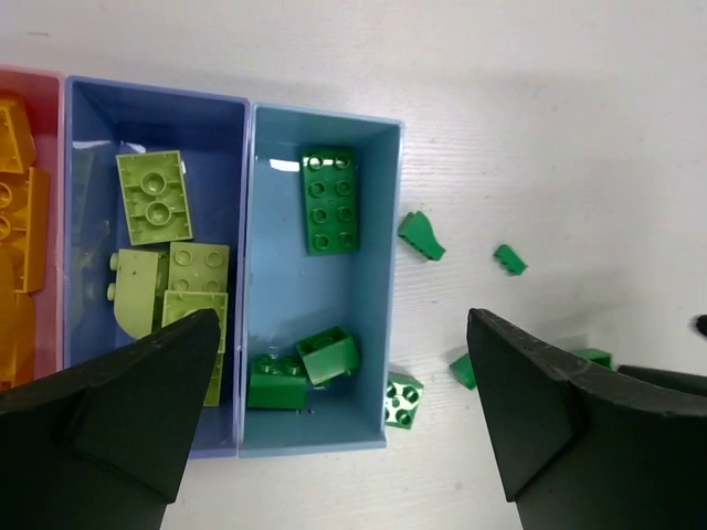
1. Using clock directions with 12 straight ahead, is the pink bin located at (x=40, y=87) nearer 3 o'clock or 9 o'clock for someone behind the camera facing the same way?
9 o'clock.
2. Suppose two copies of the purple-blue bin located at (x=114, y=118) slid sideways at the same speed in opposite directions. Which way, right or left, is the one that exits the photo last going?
Right.
